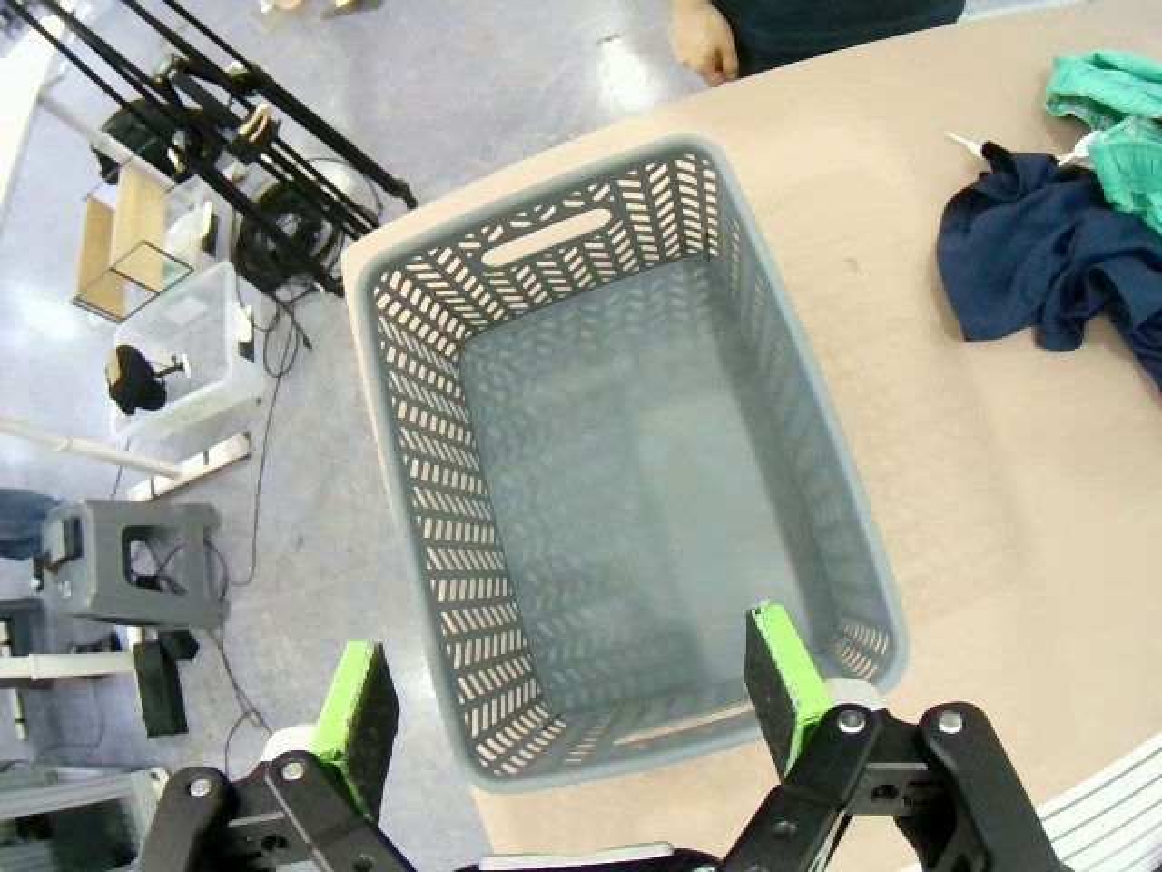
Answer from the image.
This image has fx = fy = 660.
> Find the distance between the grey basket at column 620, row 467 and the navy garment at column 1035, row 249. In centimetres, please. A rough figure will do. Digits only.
33
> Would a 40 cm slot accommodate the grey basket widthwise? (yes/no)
Yes
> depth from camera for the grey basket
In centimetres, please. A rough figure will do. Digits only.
43
